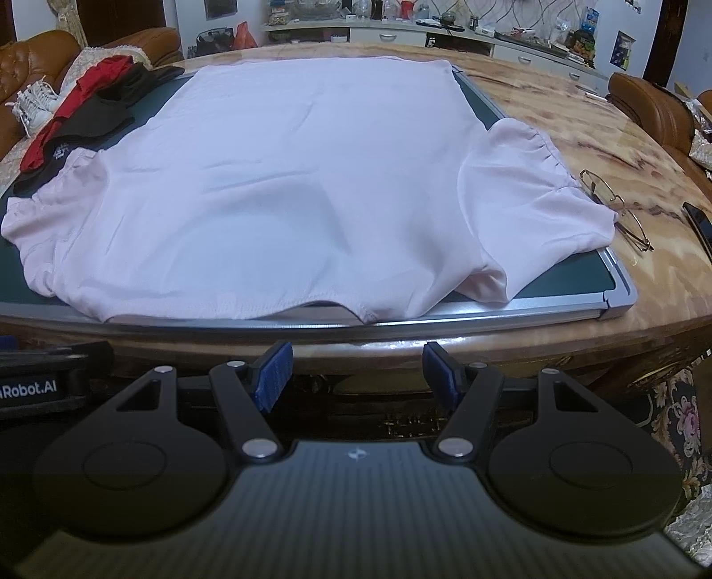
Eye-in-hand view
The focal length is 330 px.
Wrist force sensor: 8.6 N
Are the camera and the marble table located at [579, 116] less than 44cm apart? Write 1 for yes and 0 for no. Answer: 0
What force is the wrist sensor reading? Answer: The wrist force sensor reads 8.6 N.
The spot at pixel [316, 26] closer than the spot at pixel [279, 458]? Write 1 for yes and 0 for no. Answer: 0
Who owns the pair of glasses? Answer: Can't tell from the photo
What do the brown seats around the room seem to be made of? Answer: Leather or something like it
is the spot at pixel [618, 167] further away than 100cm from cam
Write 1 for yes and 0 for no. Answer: 0
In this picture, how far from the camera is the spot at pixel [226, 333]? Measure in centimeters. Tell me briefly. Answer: Roughly 19.5cm.
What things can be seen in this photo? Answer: A pale garment on a dark green board, a large table, a pair of glasses, a phone, red and black cloths, brown leather seats, a cluttered counter at the back and two black robot arms or grippers in front.
